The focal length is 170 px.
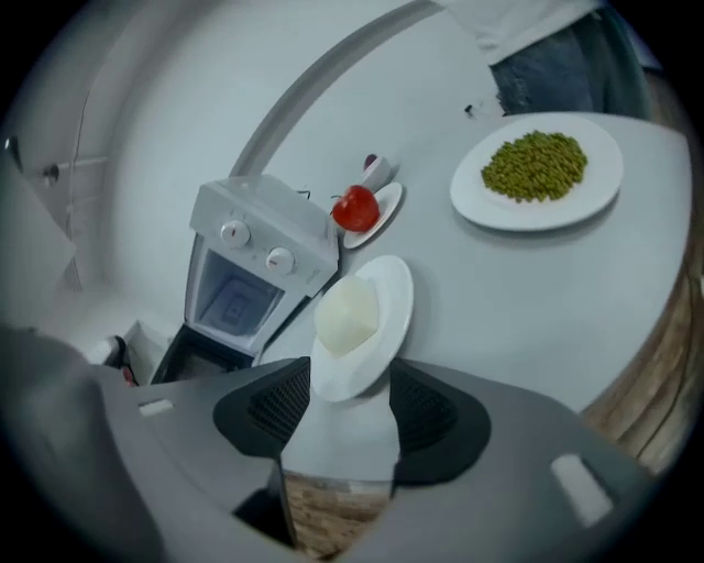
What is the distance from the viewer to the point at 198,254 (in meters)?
0.246

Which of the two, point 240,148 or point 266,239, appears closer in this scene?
point 266,239

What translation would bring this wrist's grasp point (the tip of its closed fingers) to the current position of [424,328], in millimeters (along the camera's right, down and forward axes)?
(63, -15, 14)

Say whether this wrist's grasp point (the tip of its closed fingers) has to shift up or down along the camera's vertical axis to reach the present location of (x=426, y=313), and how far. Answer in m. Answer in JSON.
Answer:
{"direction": "up", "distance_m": 0.025}

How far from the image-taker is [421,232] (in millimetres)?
176

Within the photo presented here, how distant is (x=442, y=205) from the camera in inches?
6.58

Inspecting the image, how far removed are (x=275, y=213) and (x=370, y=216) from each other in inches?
5.97

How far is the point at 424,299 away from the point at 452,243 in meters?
0.058

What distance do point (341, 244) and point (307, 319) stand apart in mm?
170

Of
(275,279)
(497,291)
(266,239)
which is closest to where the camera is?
(497,291)

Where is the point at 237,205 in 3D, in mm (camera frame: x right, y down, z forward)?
(-152, -99, 185)

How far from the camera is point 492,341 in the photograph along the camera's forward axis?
0.077 m

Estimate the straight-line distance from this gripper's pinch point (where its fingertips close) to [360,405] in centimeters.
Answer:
6.5

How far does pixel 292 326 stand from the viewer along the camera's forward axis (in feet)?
1.161

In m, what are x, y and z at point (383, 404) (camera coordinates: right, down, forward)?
(0.025, 0.100, 0.113)

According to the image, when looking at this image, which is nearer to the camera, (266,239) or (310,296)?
(266,239)

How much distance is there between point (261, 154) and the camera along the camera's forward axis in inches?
37.78

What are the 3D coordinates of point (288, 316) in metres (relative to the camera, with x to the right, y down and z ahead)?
(-0.156, 0.092, 0.395)

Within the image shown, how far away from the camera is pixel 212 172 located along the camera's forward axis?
33.28 inches

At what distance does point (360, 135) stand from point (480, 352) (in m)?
1.413

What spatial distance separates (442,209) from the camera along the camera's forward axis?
16.4 cm

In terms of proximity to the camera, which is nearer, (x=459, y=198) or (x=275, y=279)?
(x=459, y=198)

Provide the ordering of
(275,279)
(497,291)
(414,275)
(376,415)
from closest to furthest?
(497,291)
(376,415)
(414,275)
(275,279)

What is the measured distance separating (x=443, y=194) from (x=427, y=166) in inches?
4.34

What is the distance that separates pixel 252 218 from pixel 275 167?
3.913 feet

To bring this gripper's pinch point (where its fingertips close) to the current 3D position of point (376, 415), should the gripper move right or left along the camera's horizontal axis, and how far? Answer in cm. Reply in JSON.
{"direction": "right", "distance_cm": 2.7}

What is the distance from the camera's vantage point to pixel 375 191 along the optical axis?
350mm
